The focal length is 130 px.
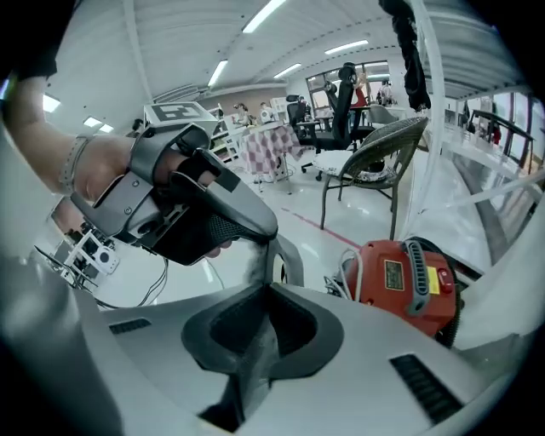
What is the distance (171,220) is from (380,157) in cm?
60.0

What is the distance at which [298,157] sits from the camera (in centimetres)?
127.8

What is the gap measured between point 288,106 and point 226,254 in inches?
98.45

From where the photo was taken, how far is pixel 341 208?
0.957 meters

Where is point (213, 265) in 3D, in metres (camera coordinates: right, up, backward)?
(-0.435, -0.340, -0.892)

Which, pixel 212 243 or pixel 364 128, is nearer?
pixel 212 243

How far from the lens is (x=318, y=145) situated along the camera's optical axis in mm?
1229

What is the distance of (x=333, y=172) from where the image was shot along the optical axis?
563 mm

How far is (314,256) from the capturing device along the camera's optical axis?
724 millimetres

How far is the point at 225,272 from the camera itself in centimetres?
82.5

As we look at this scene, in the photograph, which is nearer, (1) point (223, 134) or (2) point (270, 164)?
(2) point (270, 164)

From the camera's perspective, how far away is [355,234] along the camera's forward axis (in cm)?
74.1

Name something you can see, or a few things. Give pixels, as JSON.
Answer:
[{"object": "cloth", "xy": [256, 266]}, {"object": "vacuum cleaner", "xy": [409, 285]}]

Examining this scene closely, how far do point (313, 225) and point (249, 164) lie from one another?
784 millimetres

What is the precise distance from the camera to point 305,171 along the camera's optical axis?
1.646 meters

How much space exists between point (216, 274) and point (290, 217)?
0.710 meters

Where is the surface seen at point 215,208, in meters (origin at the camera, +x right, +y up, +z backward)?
(-0.048, 0.010, -0.106)

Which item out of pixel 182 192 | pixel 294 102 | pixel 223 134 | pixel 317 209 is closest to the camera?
pixel 182 192
